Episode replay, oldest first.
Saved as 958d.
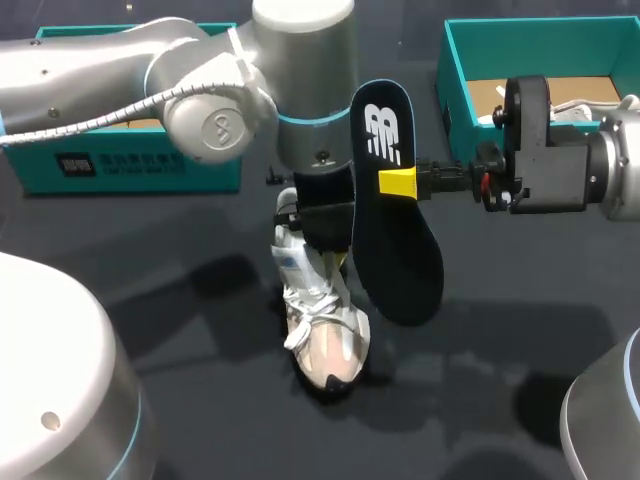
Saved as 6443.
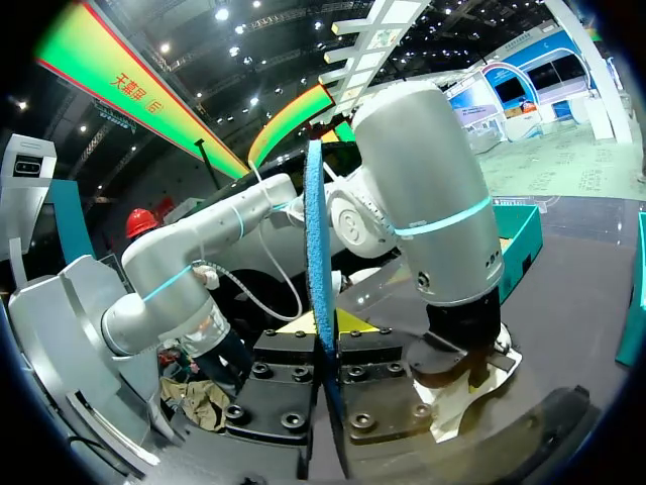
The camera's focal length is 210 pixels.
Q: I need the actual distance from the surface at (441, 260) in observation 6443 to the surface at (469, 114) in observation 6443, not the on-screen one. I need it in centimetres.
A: 781
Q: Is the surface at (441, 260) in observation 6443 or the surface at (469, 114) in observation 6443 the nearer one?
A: surface at (441, 260) in observation 6443
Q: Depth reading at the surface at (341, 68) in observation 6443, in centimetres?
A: 586
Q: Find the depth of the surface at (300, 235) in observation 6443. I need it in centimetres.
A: 259
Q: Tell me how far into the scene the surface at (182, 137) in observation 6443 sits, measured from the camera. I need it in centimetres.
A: 481
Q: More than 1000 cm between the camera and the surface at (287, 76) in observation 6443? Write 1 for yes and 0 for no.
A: 0
